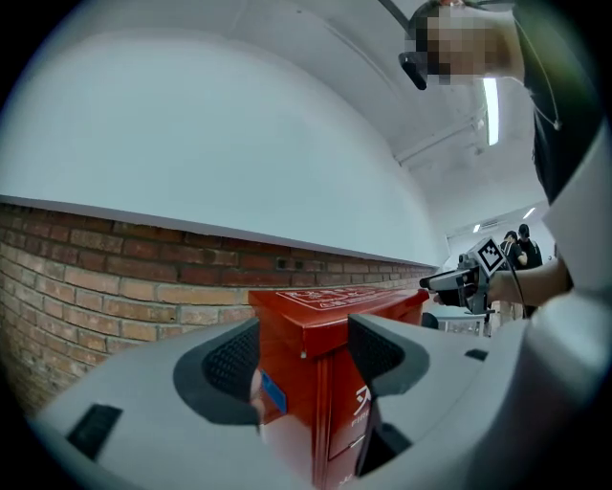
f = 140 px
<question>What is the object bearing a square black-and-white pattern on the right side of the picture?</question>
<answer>It appears to be a hand-held device with a square marker attached to it.</answer>
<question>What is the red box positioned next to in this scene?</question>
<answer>The red box is next to a brick wall.</answer>
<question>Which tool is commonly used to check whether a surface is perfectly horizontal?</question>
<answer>A spirit level</answer>
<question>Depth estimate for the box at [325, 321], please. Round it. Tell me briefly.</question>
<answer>Close to 11cm.</answer>
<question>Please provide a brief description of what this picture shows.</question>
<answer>A fisheye view shows a gripper with dark-padded jaws in front of a red box with white lettering, beside a brick and white wall, with people on the right side of the room.</answer>
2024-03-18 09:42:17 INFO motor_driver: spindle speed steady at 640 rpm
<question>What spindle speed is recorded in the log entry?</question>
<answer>The recorded spindle speed is 640 rpm.</answer>
